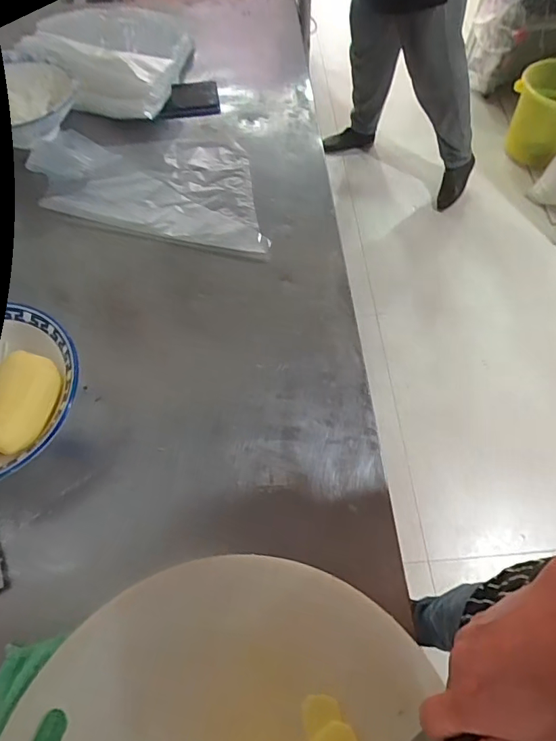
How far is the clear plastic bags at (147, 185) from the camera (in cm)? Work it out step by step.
Edges: (28, 157), (254, 202)
Physical size ≈ 33.1 cm
Size in the image = √((254 − 28)² + (202 − 157)²) = 230 px
Focal length ≈ 480 px
Depth = focal length × physical size / size in the image = 480 × 33.1 / 230 = 69.1 cm
